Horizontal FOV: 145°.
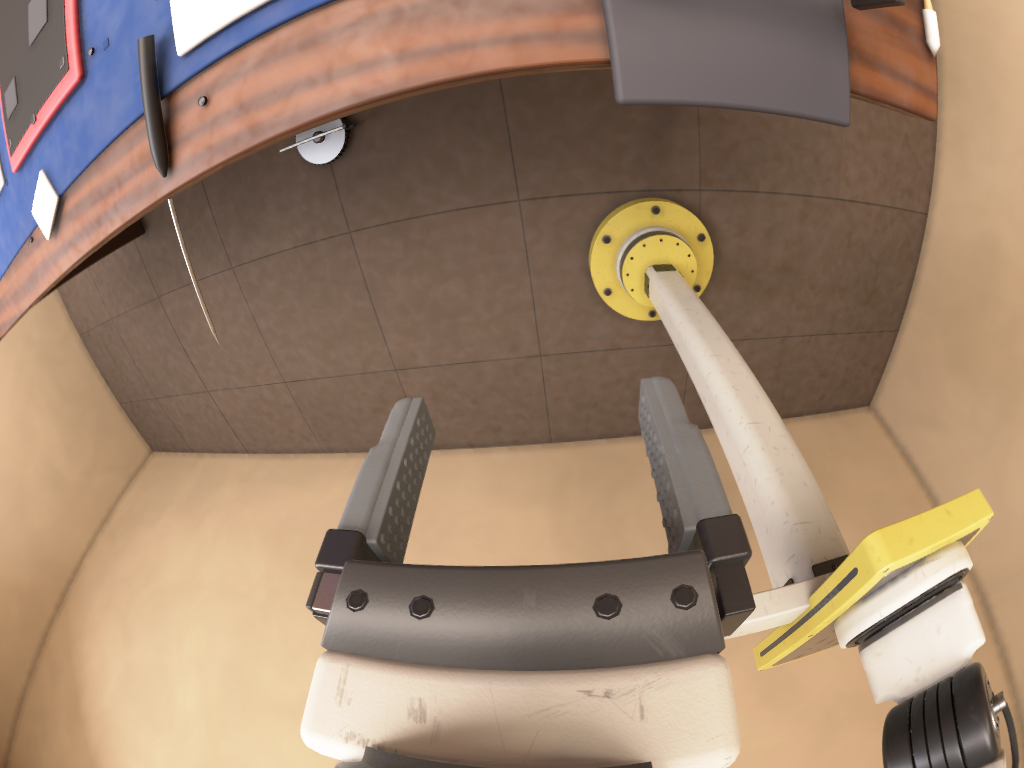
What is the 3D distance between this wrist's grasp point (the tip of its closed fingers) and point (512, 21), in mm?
282

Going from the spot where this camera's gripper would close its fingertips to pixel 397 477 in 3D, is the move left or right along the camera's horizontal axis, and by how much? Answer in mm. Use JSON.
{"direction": "left", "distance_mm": 37}

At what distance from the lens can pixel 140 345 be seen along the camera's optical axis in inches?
52.95

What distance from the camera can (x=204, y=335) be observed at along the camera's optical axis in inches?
51.17

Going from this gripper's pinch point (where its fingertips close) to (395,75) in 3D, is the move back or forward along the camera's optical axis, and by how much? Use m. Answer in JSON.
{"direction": "forward", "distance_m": 0.106}

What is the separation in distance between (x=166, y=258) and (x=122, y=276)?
0.374 metres

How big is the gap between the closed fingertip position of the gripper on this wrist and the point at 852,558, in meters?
0.268

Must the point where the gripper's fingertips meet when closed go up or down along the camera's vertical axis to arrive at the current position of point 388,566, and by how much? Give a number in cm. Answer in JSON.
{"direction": "down", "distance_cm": 2.7}

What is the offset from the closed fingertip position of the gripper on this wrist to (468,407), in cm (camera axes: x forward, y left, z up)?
(131.0, 16.3, -7.7)

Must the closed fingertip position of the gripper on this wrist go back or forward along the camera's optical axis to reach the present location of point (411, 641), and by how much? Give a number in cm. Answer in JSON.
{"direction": "back", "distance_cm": 7.4}

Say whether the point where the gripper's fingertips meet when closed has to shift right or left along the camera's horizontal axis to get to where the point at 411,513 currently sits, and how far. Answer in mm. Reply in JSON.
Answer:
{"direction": "left", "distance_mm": 35}

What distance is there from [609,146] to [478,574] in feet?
3.519

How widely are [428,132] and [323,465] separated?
1368 millimetres

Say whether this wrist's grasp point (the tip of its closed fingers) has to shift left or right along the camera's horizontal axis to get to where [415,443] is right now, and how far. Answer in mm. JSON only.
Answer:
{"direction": "left", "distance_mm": 35}

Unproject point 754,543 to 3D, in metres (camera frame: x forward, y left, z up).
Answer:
(1.025, -0.750, -0.493)

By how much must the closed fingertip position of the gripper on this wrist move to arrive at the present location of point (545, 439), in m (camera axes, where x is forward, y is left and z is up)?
(1.387, -0.120, -0.203)

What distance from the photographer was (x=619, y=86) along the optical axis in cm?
22.8

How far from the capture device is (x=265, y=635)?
96.7 cm

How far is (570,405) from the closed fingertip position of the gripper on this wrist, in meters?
1.297

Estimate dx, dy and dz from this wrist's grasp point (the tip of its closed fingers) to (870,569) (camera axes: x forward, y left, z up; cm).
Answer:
(4.1, -23.0, -11.5)
